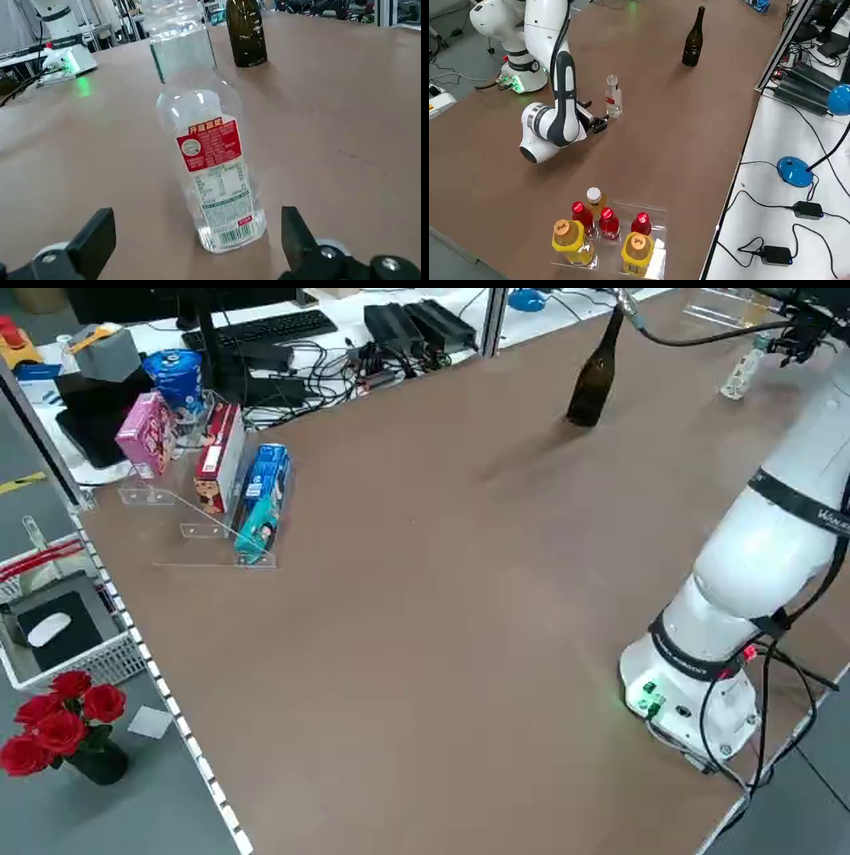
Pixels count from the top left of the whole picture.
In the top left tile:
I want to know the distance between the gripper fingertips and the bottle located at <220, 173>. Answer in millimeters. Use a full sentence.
Measured at the fingertips, my distance to the bottle located at <220, 173> is 41 mm.
